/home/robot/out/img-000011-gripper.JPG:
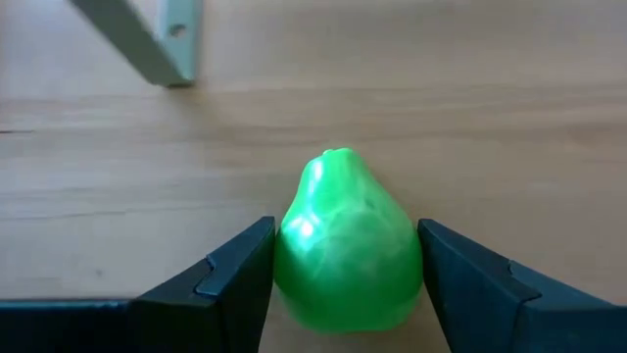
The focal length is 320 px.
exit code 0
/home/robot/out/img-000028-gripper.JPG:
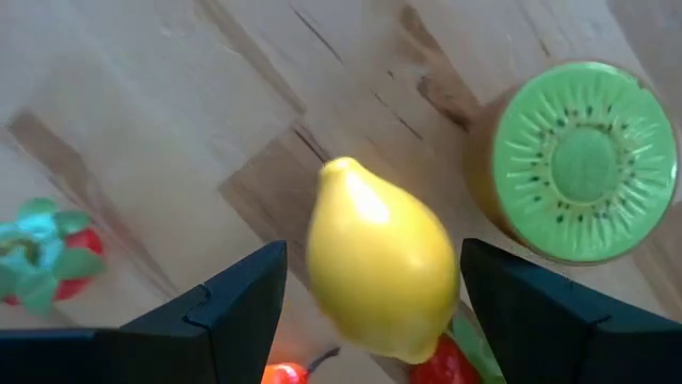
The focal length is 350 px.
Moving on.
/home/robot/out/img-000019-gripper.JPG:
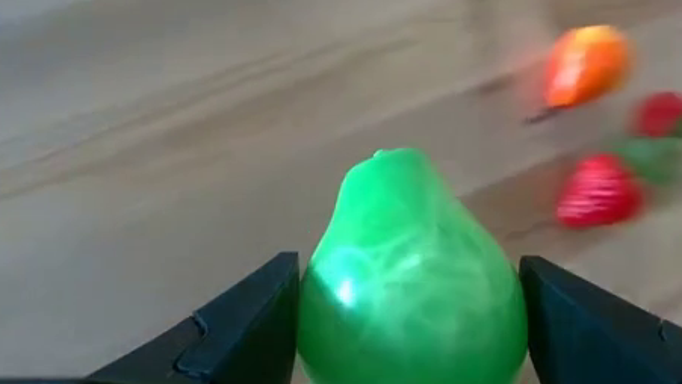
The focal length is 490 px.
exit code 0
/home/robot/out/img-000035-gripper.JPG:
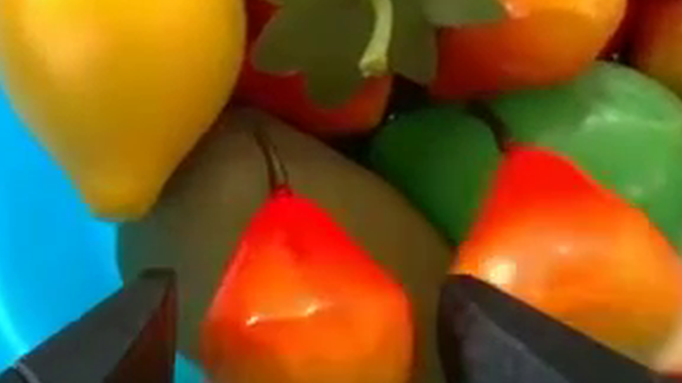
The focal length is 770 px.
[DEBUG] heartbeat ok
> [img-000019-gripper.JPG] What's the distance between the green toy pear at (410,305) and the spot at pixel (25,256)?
16.2 cm.
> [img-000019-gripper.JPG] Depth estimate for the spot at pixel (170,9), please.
20.6 cm.
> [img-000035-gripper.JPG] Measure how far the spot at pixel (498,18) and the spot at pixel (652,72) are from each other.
4.5 cm.
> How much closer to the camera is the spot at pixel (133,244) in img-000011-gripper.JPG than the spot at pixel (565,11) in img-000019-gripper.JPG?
12.2 cm.
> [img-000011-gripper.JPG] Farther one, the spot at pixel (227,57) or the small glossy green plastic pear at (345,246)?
The spot at pixel (227,57).
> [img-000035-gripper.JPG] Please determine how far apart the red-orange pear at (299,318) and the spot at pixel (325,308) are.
0.4 cm.
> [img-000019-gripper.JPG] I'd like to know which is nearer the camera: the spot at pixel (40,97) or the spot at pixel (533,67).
The spot at pixel (40,97).
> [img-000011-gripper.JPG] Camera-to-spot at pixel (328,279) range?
8.5 cm.
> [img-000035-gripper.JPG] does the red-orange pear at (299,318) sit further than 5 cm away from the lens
Yep.
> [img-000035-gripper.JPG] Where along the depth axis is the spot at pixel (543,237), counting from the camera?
10.8 cm.
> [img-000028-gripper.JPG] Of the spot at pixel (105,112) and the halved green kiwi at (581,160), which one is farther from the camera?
The spot at pixel (105,112).
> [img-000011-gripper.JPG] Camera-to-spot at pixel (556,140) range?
11.8 cm.
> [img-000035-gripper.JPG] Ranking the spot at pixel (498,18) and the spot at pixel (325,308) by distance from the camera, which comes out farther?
The spot at pixel (498,18).
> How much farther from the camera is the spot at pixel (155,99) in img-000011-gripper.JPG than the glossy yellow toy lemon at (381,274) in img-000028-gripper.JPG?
4.1 cm.
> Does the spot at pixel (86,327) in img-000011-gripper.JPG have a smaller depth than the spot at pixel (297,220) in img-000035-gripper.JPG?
Yep.
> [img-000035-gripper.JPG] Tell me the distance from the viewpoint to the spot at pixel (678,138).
13.6 cm.
